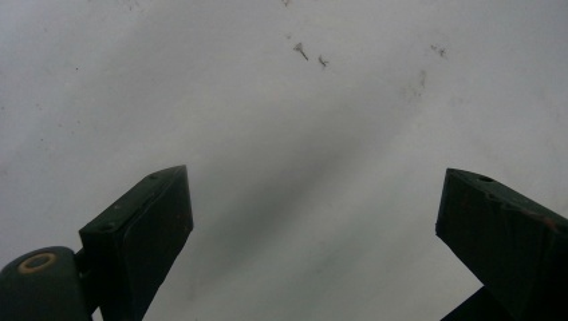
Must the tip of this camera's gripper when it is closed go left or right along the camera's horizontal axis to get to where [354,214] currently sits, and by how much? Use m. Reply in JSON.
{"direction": "right", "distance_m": 0.029}

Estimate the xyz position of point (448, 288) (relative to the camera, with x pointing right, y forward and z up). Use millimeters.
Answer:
(107, 186, -83)

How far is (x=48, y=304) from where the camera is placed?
0.049 metres

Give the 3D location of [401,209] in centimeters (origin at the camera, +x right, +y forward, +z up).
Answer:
(6.8, 16.6, -2.8)

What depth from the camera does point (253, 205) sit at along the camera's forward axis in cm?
15.0

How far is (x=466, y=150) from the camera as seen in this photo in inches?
6.45

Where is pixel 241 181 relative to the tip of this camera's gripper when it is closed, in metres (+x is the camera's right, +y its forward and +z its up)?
(-0.031, 0.032, -0.004)

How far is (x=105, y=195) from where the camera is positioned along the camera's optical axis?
0.135 meters

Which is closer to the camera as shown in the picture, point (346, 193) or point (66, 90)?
point (66, 90)

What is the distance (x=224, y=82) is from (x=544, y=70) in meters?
0.171

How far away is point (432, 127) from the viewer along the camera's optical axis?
0.510 feet

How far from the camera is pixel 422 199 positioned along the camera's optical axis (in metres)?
0.167

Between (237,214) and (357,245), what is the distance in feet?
0.235

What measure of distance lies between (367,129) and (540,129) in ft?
0.357

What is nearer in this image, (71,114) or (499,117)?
(71,114)

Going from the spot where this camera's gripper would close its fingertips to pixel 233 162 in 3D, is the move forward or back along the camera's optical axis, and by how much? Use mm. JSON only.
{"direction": "forward", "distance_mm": 28}

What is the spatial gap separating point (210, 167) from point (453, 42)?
137mm

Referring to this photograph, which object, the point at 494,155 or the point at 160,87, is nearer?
the point at 160,87

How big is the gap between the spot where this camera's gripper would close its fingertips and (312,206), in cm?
4.7

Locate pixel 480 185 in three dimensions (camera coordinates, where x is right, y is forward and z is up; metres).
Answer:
(0.055, 0.080, -0.007)

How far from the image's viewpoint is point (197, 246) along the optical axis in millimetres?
150

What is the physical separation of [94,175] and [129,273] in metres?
0.088

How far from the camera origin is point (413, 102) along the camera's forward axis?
0.149 metres

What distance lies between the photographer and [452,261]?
0.596 feet

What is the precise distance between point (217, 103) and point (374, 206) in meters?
0.101
